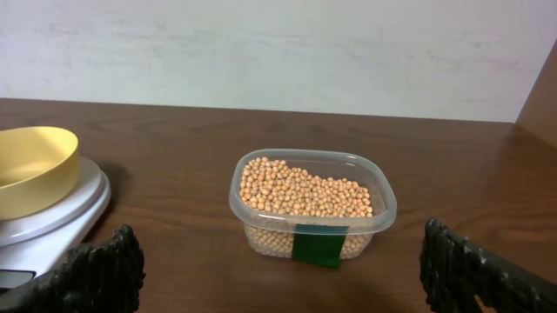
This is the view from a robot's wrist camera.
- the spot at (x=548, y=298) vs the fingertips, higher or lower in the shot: lower
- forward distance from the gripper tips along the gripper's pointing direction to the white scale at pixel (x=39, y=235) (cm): 13.7
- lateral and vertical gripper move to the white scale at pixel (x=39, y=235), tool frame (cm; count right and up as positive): [-22.6, -10.9]
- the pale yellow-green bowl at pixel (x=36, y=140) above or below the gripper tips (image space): above
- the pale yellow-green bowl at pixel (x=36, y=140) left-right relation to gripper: left
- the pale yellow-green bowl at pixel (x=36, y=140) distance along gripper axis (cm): 22.4
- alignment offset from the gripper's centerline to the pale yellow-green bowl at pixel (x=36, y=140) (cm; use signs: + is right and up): [-27.5, -4.6]
